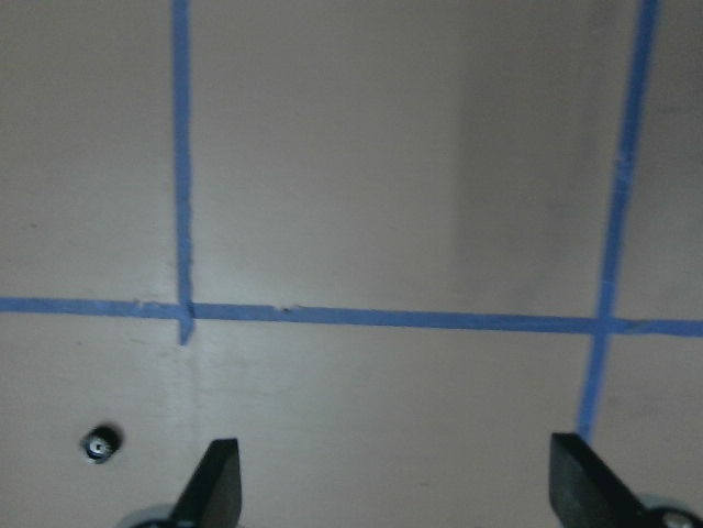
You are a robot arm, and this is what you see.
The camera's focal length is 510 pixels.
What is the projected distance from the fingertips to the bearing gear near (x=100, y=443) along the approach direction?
approximately 16.2 centimetres
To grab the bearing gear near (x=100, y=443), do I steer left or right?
left
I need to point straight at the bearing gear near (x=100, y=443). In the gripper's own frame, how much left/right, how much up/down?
left by 17.6 centimetres, down by 7.7 centimetres
